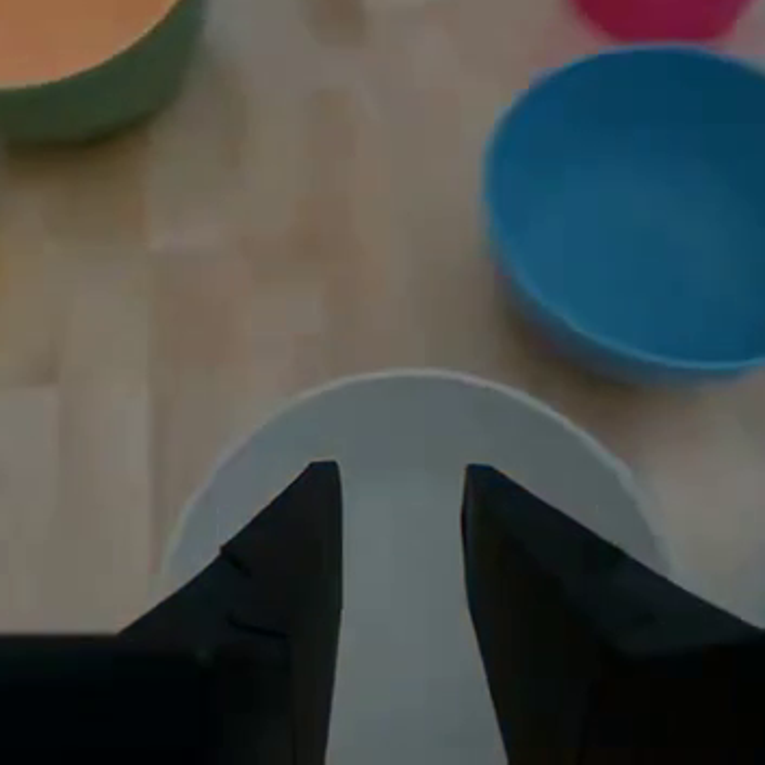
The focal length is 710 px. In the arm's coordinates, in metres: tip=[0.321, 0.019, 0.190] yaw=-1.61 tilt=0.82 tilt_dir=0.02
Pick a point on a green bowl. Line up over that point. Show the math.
Green bowl: at (72, 94)
Spot straight below the gripper: (381, 636)
Offset right in the image ≈ -0.140 m
Offset up in the image ≈ 0.235 m
Image right, in the arm's axes = (cos(yaw), sin(yaw)) = (cos(-1.61), sin(-1.61)) = (-0.039, -0.999)
Image up, in the arm's axes = (-sin(yaw), cos(yaw)) = (0.999, -0.039)
Move = offset right · image right + offset up · image up = -0.140 · (-0.039, -0.999) + 0.235 · (0.999, -0.039) = (0.240, 0.131) m
New position = tip + move = (0.321, 0.019) + (0.240, 0.131) = (0.561, 0.150) m
Length of the move = √(0.240² + 0.131²) = 0.273 m
Lined up already (within 0.02 m)? 0.273 ≥ 0.02, so no
